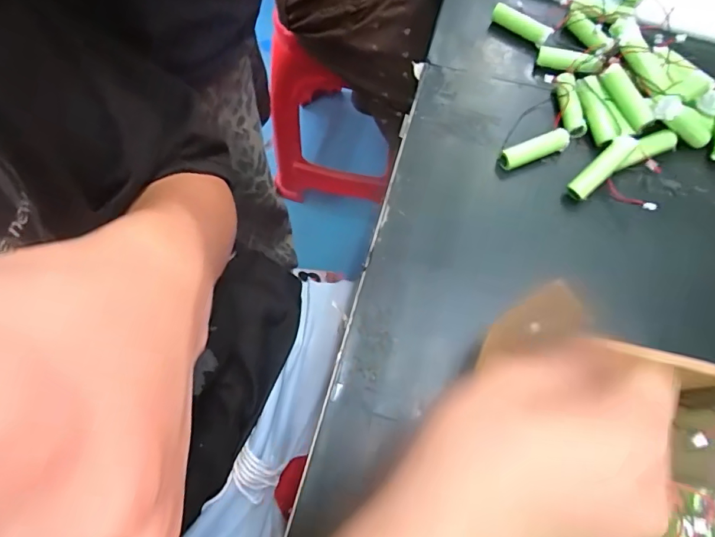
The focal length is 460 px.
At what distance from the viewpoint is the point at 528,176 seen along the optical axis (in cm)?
33.6

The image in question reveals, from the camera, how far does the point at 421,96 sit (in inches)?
13.99

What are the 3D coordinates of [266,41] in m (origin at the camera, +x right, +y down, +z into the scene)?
(-0.163, -0.407, 0.818)

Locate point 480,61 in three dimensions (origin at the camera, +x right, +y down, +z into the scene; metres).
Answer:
(0.100, -0.169, 0.374)

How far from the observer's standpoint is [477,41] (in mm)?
386

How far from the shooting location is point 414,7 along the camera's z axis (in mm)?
671

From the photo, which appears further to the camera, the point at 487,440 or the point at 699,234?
the point at 699,234

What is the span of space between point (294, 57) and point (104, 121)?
0.68 metres

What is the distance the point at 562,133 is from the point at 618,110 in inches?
1.91

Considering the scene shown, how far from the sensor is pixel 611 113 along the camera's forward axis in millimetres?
330

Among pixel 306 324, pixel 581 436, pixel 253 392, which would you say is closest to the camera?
pixel 581 436

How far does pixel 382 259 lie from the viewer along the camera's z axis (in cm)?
30.1

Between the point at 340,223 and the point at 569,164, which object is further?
the point at 340,223

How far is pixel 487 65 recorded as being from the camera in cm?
37.2

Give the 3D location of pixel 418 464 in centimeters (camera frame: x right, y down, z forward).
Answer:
(2.1, 6.8, 15.9)

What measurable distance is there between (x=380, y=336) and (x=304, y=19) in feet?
1.91

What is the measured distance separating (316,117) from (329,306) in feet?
3.36

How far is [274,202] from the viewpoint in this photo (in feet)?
1.78

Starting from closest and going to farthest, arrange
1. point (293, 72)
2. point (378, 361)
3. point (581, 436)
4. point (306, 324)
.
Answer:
point (581, 436), point (378, 361), point (306, 324), point (293, 72)

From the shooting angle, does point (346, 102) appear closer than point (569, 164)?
No

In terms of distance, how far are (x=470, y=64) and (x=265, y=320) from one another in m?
0.28

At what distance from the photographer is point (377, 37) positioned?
0.66m
